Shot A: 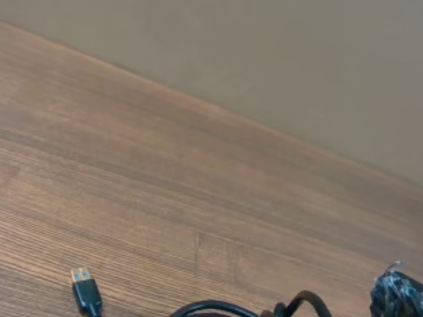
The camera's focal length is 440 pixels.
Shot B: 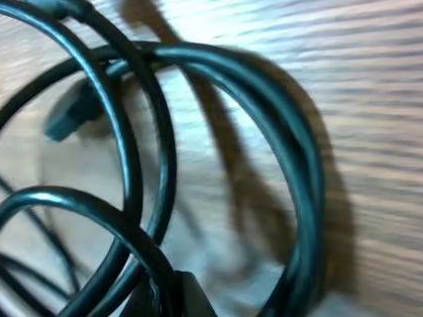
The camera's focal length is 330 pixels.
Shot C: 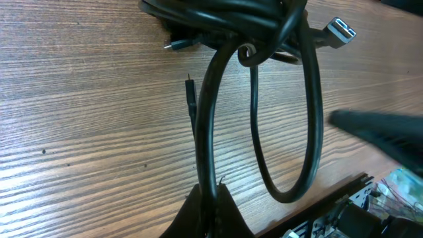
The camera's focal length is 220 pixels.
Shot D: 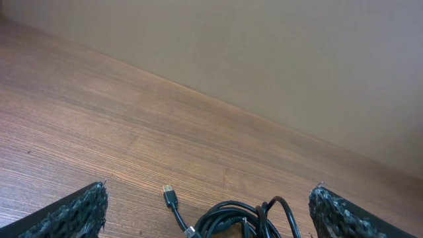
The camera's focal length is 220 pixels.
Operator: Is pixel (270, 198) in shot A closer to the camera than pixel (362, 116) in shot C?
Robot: no
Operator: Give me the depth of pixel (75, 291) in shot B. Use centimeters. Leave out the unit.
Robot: 16.7
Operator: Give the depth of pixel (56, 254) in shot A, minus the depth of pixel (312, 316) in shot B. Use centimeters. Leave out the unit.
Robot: 20.5
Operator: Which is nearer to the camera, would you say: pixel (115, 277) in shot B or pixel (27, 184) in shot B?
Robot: pixel (115, 277) in shot B
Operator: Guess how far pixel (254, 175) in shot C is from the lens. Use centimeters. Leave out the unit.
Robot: 30.1
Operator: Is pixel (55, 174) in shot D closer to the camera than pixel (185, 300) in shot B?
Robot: no
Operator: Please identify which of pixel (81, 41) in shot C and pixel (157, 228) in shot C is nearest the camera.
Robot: pixel (81, 41) in shot C
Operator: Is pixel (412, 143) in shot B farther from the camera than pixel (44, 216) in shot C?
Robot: no
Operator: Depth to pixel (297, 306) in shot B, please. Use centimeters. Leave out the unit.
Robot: 9.0
